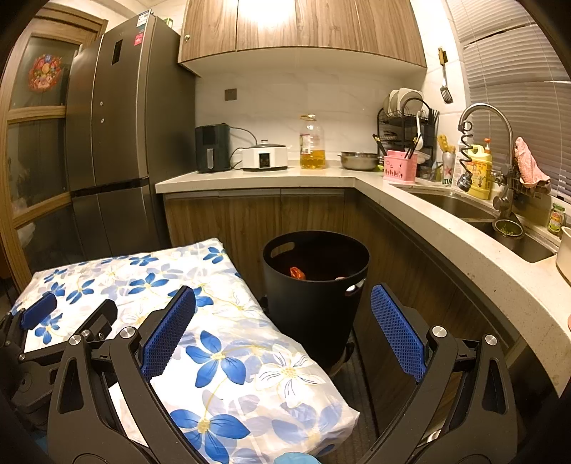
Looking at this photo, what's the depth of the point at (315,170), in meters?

Roughly 1.214 m.

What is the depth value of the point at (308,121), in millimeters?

Roughly 1178 mm.

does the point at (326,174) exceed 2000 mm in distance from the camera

Nope.

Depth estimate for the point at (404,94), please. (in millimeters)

Roughly 911 mm.

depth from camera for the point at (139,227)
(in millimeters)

Roughly 917 mm.

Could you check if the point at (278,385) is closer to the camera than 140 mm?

Nope.

